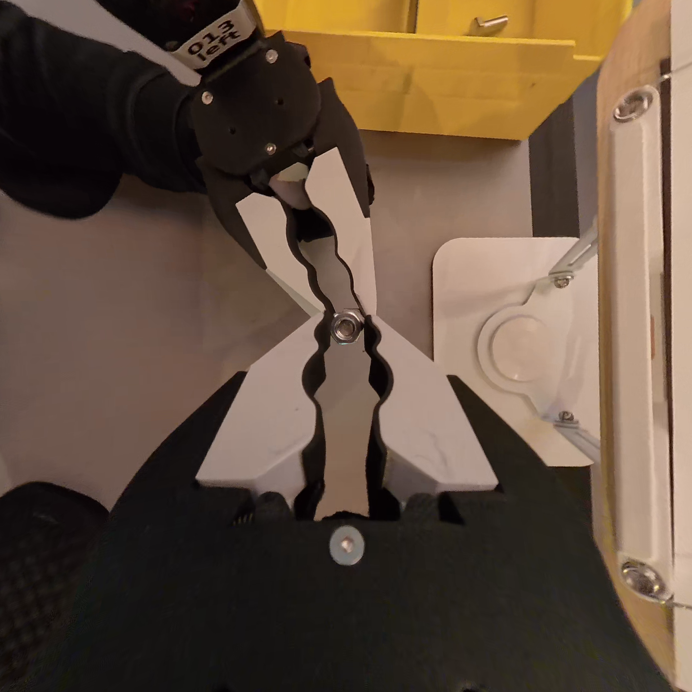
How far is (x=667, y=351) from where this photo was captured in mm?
120

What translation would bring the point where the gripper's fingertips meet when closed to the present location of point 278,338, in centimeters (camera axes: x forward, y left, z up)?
(14.6, 7.0, -0.7)

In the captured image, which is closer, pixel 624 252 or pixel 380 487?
pixel 624 252

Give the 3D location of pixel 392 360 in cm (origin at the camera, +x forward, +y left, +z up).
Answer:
(10.1, -1.6, -0.5)

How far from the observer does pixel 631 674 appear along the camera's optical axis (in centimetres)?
4.0

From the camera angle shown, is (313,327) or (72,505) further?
(72,505)

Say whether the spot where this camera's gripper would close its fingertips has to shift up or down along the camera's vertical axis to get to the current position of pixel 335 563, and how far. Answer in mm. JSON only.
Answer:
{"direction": "down", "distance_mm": 50}

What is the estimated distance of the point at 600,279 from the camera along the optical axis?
14.1 centimetres

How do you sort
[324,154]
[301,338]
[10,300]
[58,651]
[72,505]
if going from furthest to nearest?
[10,300]
[72,505]
[324,154]
[301,338]
[58,651]

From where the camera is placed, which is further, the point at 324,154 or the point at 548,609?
the point at 324,154

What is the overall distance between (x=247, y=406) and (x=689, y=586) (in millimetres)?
177

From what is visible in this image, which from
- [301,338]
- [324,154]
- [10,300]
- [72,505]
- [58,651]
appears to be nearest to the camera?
[58,651]

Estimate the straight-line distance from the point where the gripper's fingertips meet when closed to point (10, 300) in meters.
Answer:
0.38

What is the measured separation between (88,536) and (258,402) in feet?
1.08

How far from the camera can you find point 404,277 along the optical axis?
0.982 feet

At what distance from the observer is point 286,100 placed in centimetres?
15.3

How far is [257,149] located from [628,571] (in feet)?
0.85

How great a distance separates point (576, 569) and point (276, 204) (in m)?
0.19

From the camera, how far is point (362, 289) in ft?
0.57

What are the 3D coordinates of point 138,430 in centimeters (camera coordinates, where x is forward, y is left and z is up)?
(29.6, 21.2, -8.6)

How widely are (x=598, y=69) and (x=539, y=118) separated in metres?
0.12

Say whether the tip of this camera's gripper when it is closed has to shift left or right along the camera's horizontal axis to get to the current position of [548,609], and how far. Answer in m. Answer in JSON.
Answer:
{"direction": "right", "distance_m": 0.029}

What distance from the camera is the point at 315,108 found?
0.15 m

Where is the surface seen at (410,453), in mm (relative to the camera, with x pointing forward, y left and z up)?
(69, -15, -26)

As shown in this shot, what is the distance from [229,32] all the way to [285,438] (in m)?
0.18

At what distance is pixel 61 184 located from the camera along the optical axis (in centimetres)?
29.3

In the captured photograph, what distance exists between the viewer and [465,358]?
0.29 metres
